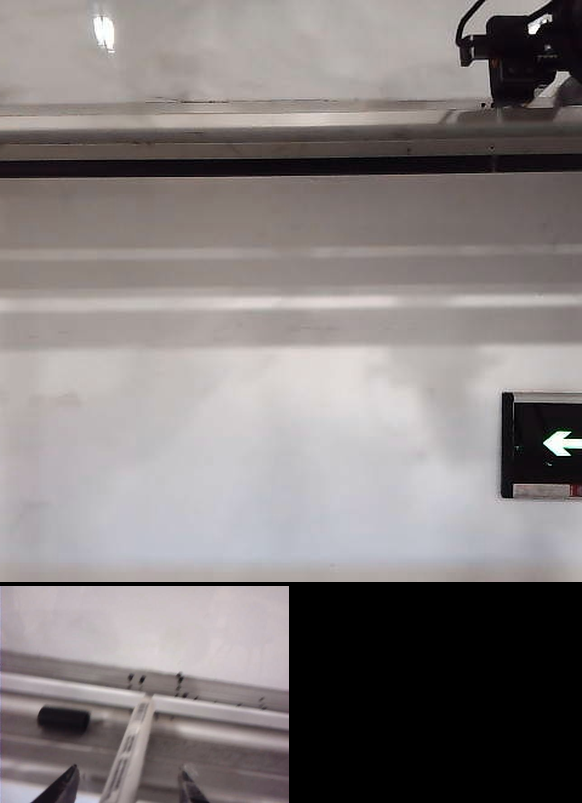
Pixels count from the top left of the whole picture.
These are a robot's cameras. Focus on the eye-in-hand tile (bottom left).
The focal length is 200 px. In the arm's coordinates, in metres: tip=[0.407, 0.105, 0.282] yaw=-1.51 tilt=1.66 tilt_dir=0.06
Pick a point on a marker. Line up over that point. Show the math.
Marker: pixel (131, 753)
Going straight down, the gripper lands at: (127, 773)
Offset right in the image: about 0.001 m
Offset up in the image: about 0.012 m
Image right, in the arm's axes = (cos(yaw), sin(yaw)) = (cos(-1.51), sin(-1.51)) = (0.061, -0.998)
Image up, in the arm's axes = (-sin(yaw), cos(yaw)) = (0.998, 0.061)
Move = offset right * image right + offset up * image up = 0.001 * (0.061, -0.998) + 0.012 * (0.998, 0.061) = (0.012, 0.000) m
Target = tip + move = (0.407, 0.105) + (0.012, 0.000) = (0.419, 0.105) m
Distance to move = sqrt(0.012^2 + 0.000^2) = 0.012 m
Lined up before the move (within 0.02 m)? 0.012 < 0.02, so yes
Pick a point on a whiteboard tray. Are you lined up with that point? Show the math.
Whiteboard tray: pixel (234, 735)
Going straight down, the gripper lands at: (127, 773)
Offset right in the image: about 0.076 m
Offset up in the image: about 0.059 m
Image right, in the arm's axes = (cos(yaw), sin(yaw)) = (cos(-1.51), sin(-1.51)) = (0.061, -0.998)
Image up, in the arm's axes = (-sin(yaw), cos(yaw)) = (0.998, 0.061)
Move = offset right * image right + offset up * image up = 0.076 * (0.061, -0.998) + 0.059 * (0.998, 0.061) = (0.064, -0.072) m
Target = tip + move = (0.407, 0.105) + (0.064, -0.072) = (0.471, 0.033) m
Distance to move = sqrt(0.064^2 + (-0.072)^2) = 0.096 m
Lined up (within 0.02 m)? 0.096 >= 0.02, so no
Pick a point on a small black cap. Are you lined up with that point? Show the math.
Small black cap: pixel (63, 718)
Going straight down, the gripper lands at: (127, 773)
Offset right in the image: about -0.050 m
Offset up in the image: about 0.051 m
Image right, in the arm's axes = (cos(yaw), sin(yaw)) = (cos(-1.51), sin(-1.51)) = (0.061, -0.998)
Image up, in the arm's axes = (-sin(yaw), cos(yaw)) = (0.998, 0.061)
Move = offset right * image right + offset up * image up = -0.050 * (0.061, -0.998) + 0.051 * (0.998, 0.061) = (0.048, 0.053) m
Target = tip + move = (0.407, 0.105) + (0.048, 0.053) = (0.455, 0.158) m
Distance to move = sqrt(0.048^2 + 0.053^2) = 0.072 m
Lined up (within 0.02 m)? 0.072 >= 0.02, so no
